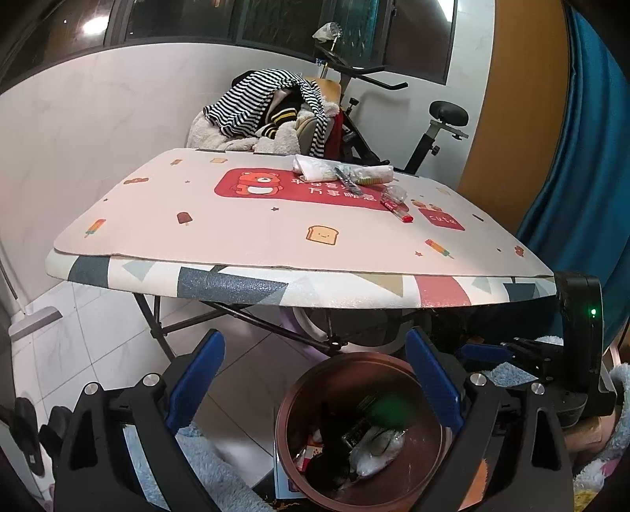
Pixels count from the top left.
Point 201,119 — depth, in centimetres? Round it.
86 centimetres or so.
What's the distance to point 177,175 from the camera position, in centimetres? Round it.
Close to 45 centimetres.
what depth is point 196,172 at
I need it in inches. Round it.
The depth is 18 inches.
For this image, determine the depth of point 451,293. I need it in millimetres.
The camera is 273 millimetres from point 451,293.
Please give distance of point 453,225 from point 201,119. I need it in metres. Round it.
About 1.06 metres apart.
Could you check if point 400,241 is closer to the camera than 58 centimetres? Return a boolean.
true
